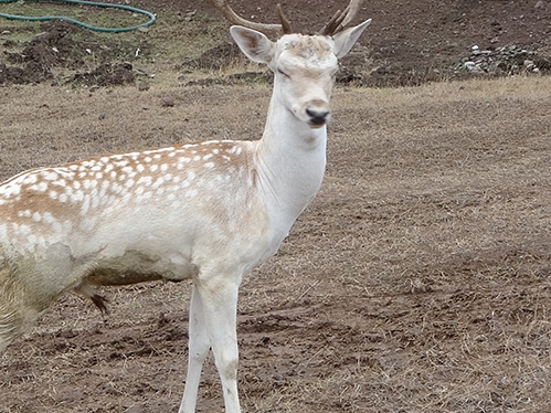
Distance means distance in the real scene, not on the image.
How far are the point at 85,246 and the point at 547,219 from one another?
500cm

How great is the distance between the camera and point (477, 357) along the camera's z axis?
21.3 feet

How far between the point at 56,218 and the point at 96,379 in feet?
5.47

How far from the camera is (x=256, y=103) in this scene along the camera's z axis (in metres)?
15.1

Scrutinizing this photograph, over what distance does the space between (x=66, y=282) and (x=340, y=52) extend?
1.64 meters

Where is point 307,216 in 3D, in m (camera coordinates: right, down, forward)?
(0.26, 0.09, 9.91)

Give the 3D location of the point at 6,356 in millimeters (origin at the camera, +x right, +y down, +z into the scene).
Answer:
(-1605, 894, 7057)

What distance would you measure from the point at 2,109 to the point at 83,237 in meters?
10.9

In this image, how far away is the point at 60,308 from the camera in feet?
26.2

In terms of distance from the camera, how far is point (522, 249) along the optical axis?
28.0 feet

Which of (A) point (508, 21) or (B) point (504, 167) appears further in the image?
(A) point (508, 21)

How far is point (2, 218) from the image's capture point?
5171 mm

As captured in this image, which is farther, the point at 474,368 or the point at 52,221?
the point at 474,368

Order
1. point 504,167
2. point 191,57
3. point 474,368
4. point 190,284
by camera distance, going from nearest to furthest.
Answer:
1. point 474,368
2. point 190,284
3. point 504,167
4. point 191,57

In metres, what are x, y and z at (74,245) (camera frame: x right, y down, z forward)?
(-0.88, 0.17, 5.21)

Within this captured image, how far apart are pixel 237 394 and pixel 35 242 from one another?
135 centimetres

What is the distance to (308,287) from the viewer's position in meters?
8.03

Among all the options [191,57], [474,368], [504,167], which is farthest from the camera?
[191,57]

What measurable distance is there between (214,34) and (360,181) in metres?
10.7

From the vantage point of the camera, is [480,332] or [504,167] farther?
[504,167]

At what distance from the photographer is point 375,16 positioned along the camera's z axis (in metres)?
22.2

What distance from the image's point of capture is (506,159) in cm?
1175

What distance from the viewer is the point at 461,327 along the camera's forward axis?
705cm
